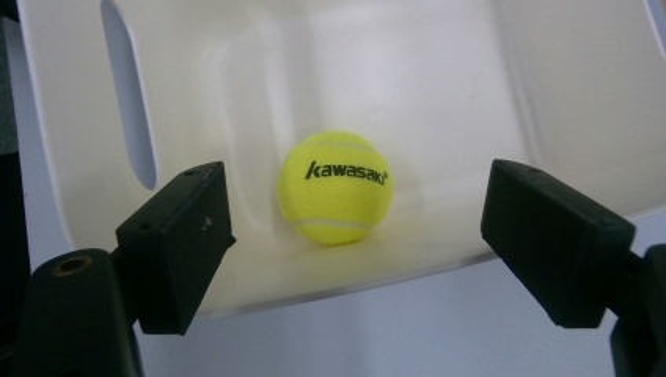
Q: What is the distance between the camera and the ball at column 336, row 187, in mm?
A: 176 millimetres.
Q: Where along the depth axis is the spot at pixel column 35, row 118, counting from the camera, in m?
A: 0.242 metres.
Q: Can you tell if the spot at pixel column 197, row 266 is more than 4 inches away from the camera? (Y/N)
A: N.
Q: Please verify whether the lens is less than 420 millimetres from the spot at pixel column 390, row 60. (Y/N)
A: Y.
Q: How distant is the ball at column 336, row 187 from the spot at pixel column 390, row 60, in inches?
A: 4.8 inches.
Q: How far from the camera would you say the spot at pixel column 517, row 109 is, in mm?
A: 242 millimetres.
